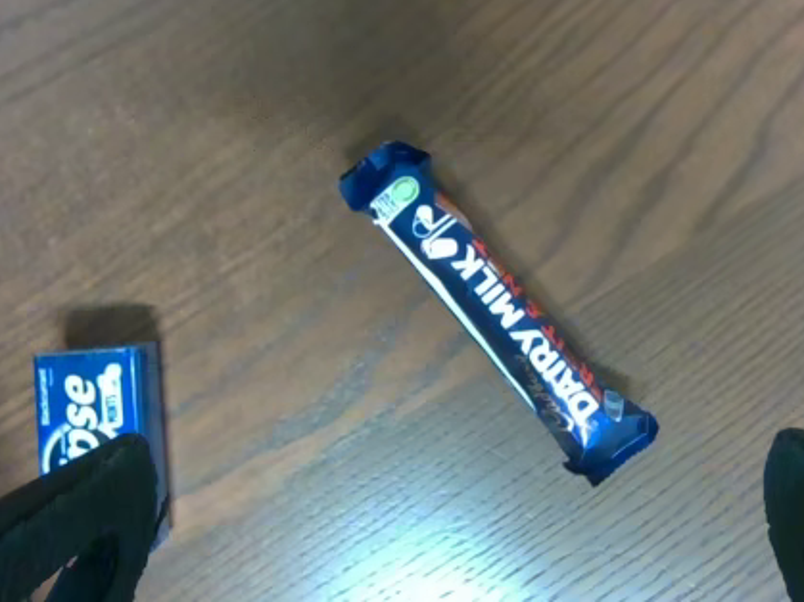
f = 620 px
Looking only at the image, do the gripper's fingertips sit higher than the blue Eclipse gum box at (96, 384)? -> no
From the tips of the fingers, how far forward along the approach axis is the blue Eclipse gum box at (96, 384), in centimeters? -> 11.4 cm
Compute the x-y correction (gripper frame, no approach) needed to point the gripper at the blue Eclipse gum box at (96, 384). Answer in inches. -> left 5.1 in, then down 2.6 in
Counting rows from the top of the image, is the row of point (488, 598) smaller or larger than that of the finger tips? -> larger
